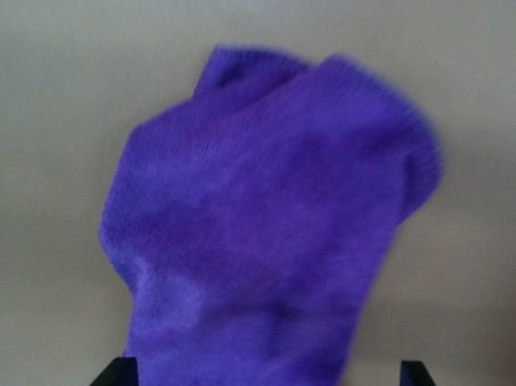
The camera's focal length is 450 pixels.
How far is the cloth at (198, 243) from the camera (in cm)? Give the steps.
Real span: about 13.2 cm
Edge pixels: (101, 216), (369, 290)
Apparent span = sqrt((369 - 101)^2 + (290 - 216)^2) = 278 px
Distance = focal length * real span / apparent span = 450 * 13.2 / 278 = 21.4 cm
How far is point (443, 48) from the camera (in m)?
0.188
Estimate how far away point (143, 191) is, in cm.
19.8
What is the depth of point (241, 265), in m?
0.203
